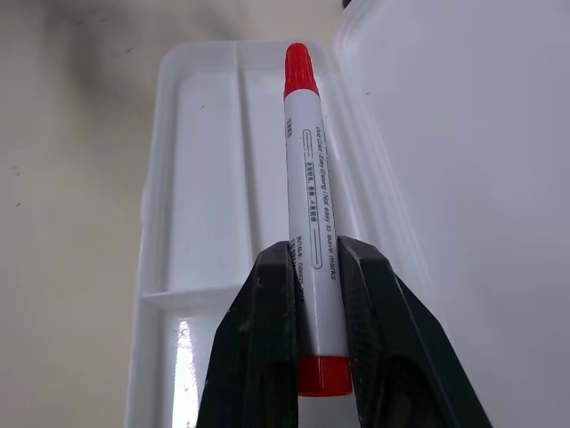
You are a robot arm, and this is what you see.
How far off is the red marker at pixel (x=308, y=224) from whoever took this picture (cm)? 9 cm
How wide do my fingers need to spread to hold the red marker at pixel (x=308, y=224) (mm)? 12 mm
